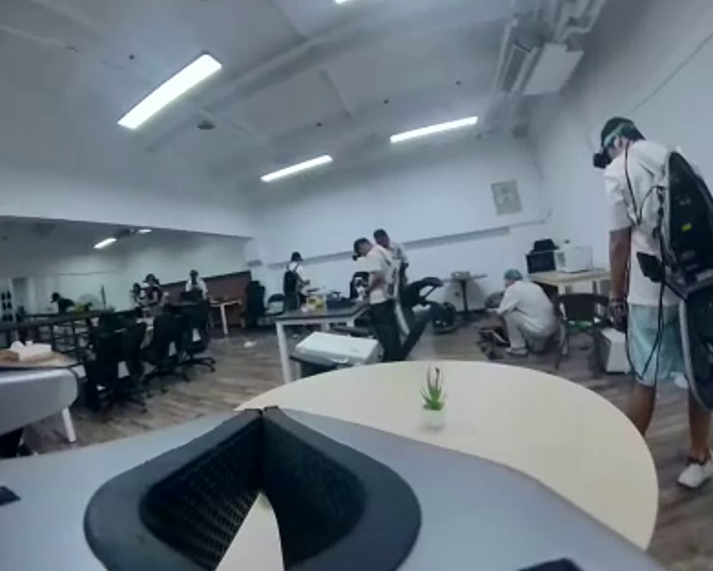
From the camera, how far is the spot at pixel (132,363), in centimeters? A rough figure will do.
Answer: 188 centimeters.
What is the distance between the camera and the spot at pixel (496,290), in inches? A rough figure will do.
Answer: 187 inches.
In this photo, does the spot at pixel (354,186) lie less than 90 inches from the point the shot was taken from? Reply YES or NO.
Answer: NO.
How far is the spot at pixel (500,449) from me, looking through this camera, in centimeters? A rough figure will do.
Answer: 50 centimeters.
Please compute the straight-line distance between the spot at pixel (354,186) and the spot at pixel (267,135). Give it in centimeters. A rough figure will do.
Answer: 190 centimeters.
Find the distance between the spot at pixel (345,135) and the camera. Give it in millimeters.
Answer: 3971 millimeters.
